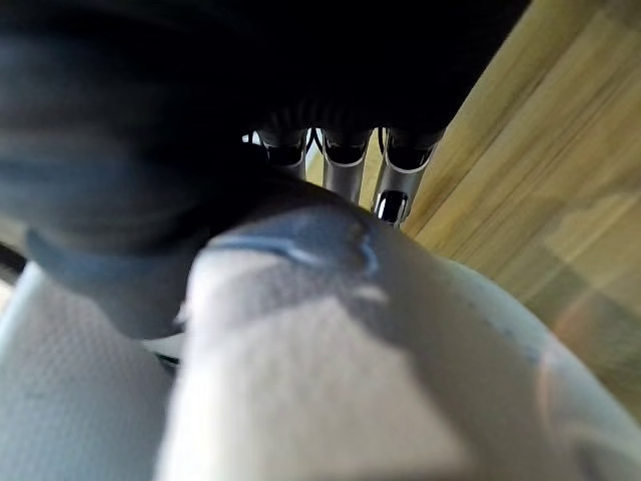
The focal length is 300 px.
how far is it the grey slipper at x=331, y=382 to the spot at pixel x=340, y=274
Report lengths in inches. Number only.

0.7

Range to the spot at pixel x=583, y=287 (inches)? Number only.

4.4

the depth at the grey slipper at x=331, y=382 (inches)? Number only.

1.6

Where along the depth axis is the spot at pixel x=340, y=274, counting from the camera (inches)? Number only.

2.0

